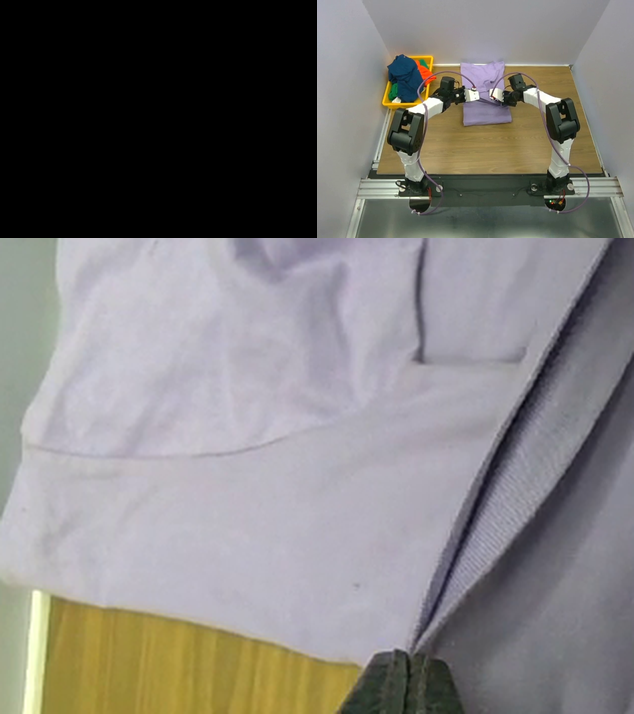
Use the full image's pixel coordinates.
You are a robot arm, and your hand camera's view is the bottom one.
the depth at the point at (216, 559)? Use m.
0.327 metres
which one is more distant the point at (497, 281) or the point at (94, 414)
the point at (94, 414)
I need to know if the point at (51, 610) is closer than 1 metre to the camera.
yep
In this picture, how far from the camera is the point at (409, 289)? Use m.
0.267 metres
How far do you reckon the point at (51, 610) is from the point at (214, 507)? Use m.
0.143 metres
